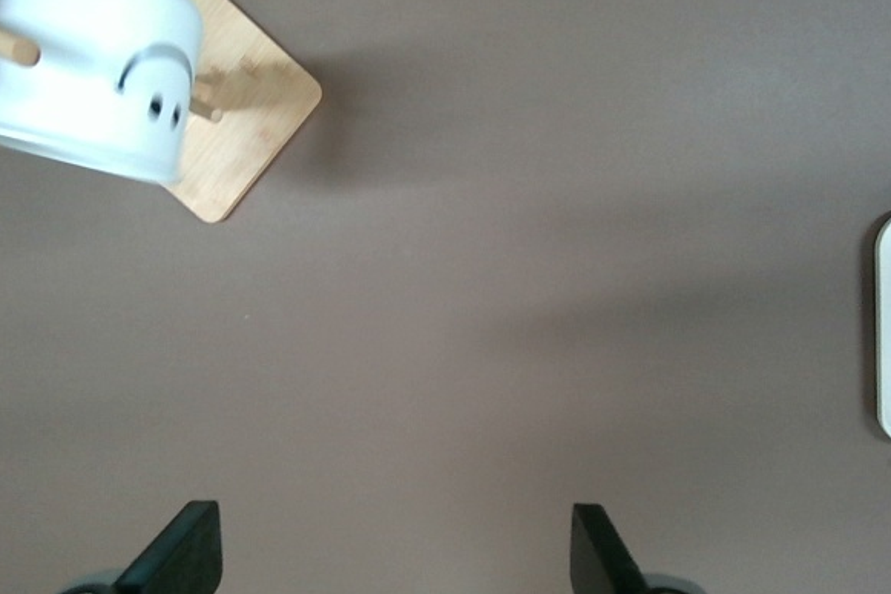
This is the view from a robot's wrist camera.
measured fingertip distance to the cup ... 21.8 centimetres
